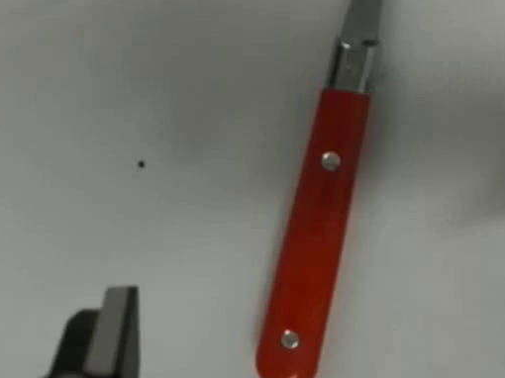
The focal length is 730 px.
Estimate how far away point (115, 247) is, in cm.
22.7
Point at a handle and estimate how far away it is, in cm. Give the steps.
Location: (289, 347)
Edge pixels: (285, 234), (342, 247)
Size in pixels = √((342 − 285)² + (247 − 234)²) = 58 px
True size ≈ 1.7 cm
Distance = focal length × true size ÷ size in pixels = 730 × 1.7 ÷ 58 = 21.4 cm
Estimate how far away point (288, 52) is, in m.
0.212
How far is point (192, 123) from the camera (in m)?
0.220
